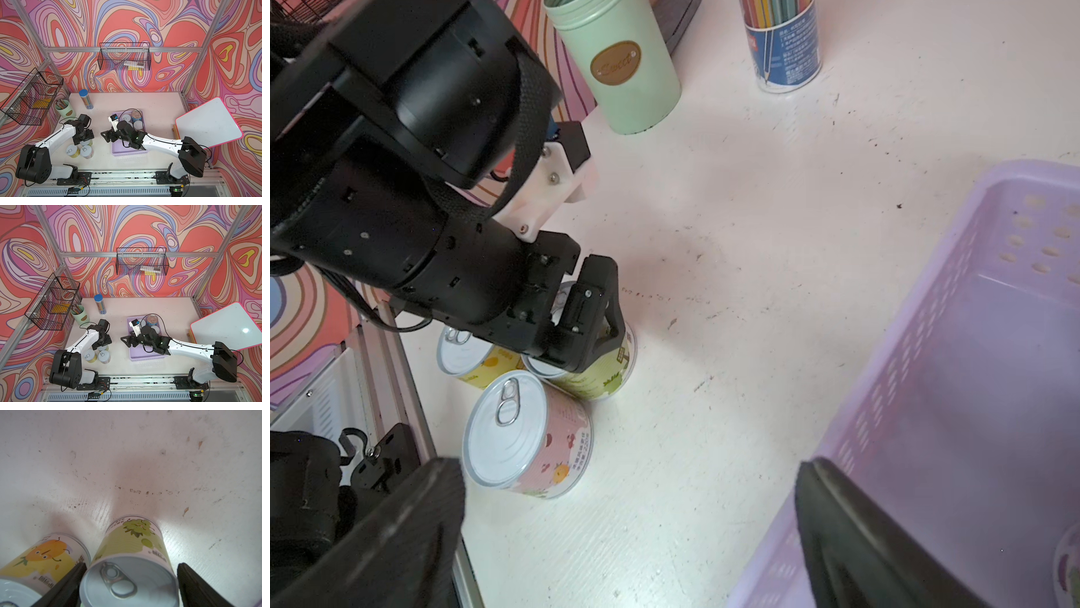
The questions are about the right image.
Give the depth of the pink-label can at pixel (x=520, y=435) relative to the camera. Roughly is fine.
around 0.27 meters
